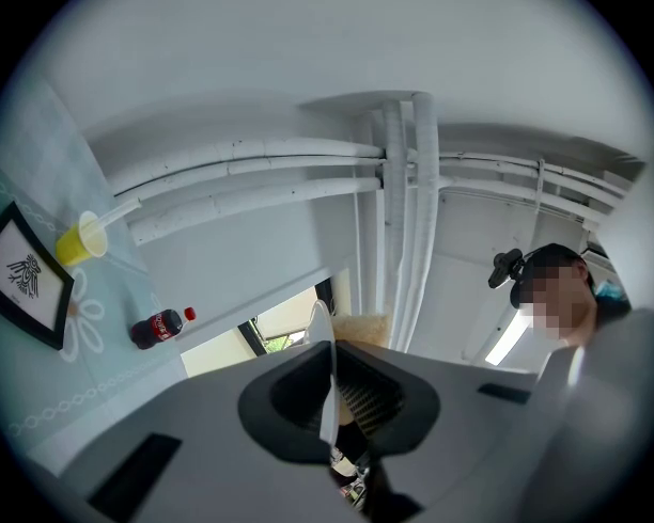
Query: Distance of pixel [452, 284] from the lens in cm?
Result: 194.6 centimetres
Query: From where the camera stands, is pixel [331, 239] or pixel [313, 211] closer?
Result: pixel [313, 211]
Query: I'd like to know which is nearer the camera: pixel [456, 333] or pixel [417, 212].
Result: pixel [417, 212]
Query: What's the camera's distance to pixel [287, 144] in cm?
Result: 54.9 centimetres
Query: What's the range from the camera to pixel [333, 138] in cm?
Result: 87.7 centimetres
